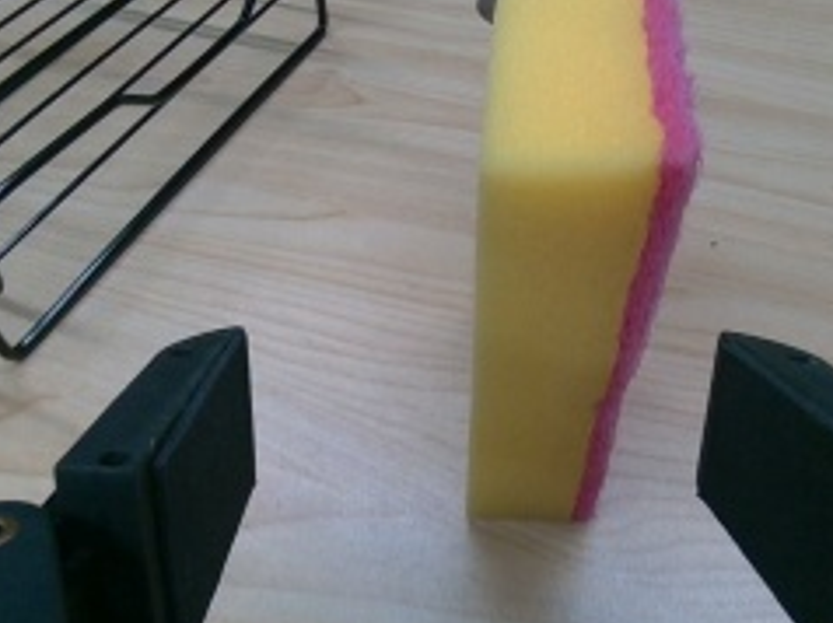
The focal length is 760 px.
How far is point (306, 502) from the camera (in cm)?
19.4
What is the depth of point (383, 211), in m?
0.26
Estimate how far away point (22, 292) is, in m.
0.25
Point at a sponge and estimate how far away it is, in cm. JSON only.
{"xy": [589, 117], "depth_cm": 10.8}
